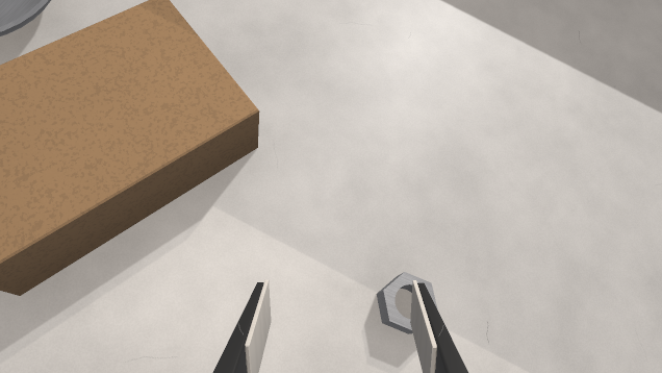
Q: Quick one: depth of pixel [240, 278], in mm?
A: 223 mm
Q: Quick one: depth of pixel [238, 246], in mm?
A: 229 mm
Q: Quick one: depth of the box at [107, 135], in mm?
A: 194 mm
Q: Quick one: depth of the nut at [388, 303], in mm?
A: 218 mm
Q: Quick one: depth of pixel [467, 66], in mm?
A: 298 mm
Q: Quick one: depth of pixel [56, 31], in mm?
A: 255 mm
